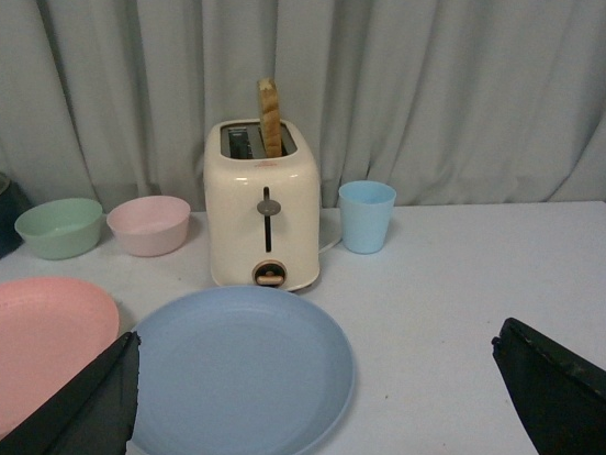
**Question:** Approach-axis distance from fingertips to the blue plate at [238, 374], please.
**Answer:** 227 mm

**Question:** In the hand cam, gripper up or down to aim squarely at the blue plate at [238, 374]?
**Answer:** down

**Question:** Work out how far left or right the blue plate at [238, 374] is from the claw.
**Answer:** left by 35 mm

